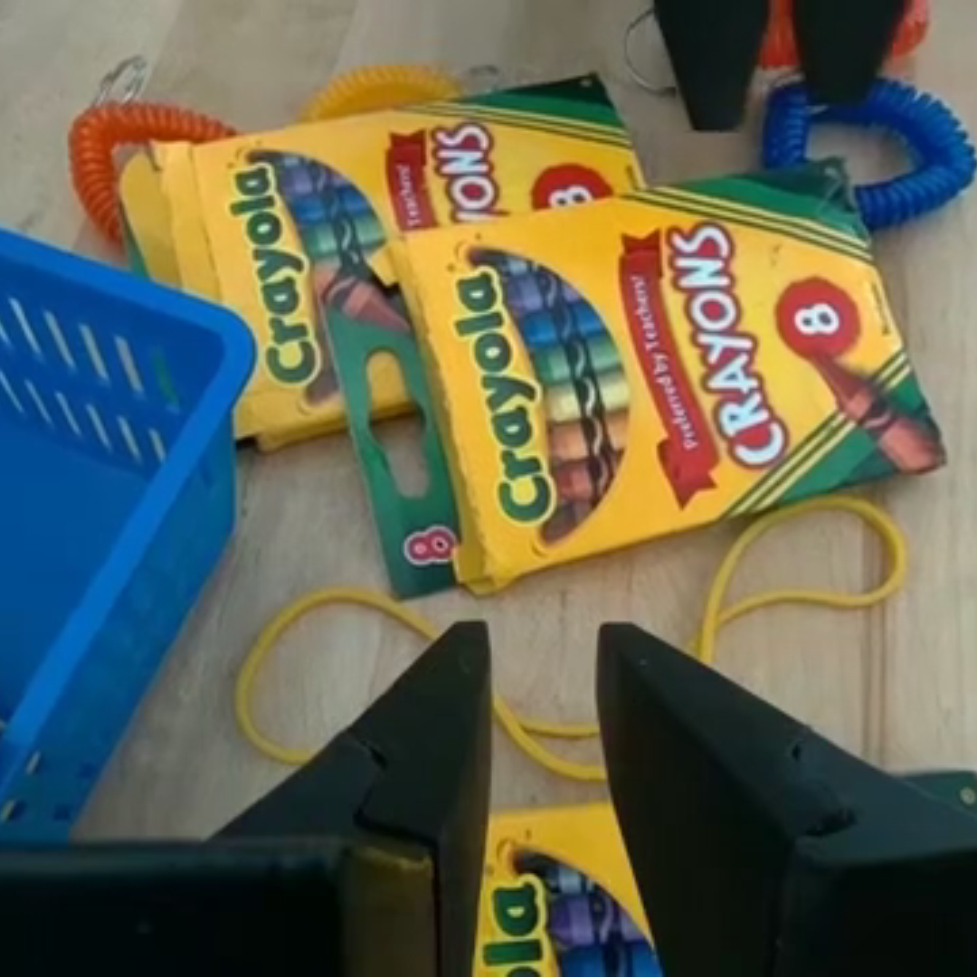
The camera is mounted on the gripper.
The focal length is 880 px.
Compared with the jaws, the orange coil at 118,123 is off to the left.
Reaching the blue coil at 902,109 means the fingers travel 10 centimeters to the right, 7 centimeters up and 14 centimeters forward.
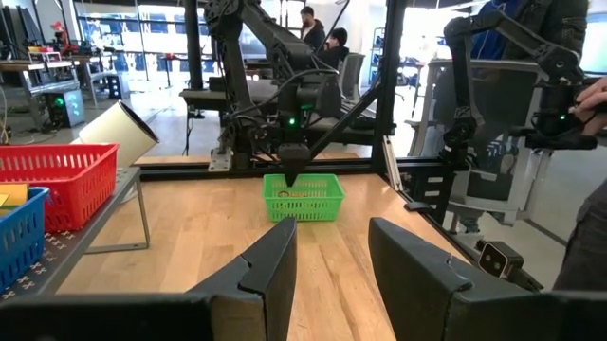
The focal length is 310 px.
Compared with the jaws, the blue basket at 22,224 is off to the left.
